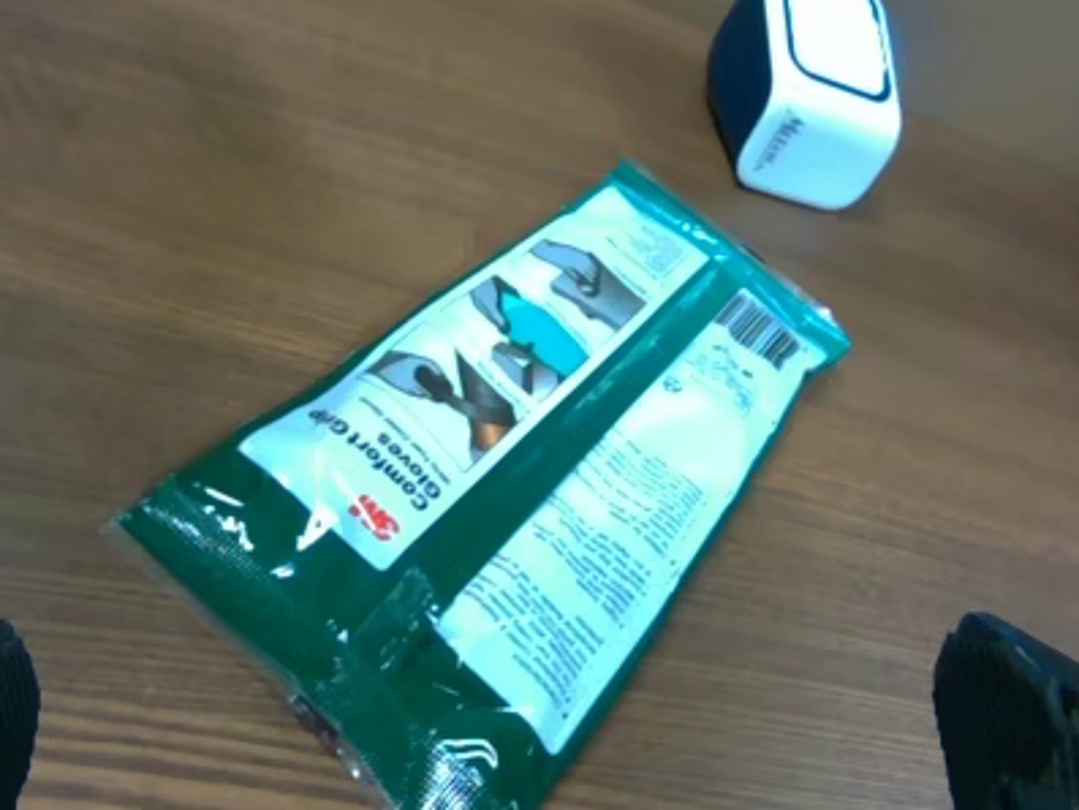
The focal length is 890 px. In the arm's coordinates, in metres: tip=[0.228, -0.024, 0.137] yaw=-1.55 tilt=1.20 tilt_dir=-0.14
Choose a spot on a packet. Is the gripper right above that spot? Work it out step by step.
Packet: pixel (438, 534)
Going straight down, the gripper lands: below the image
Offset right in the image ≈ 0.040 m
Offset up in the image ≈ 0.097 m
Image right, in the arm's axes = (cos(yaw), sin(yaw)) = (cos(-1.55), sin(-1.55)) = (0.021, -1.000)
Image up, in the arm's axes = (-sin(yaw), cos(yaw)) = (1.000, 0.021)
Move = offset right · image right + offset up · image up = 0.040 · (0.021, -1.000) + 0.097 · (1.000, 0.021) = (0.098, -0.038) m
Goal = tip + move = (0.228, -0.024) + (0.098, -0.038) = (0.326, -0.062) m
Length of the move = √(0.098² + (-0.038)²) = 0.105 m
Lined up (within 0.02 m)? 0.105 ≥ 0.02, so no
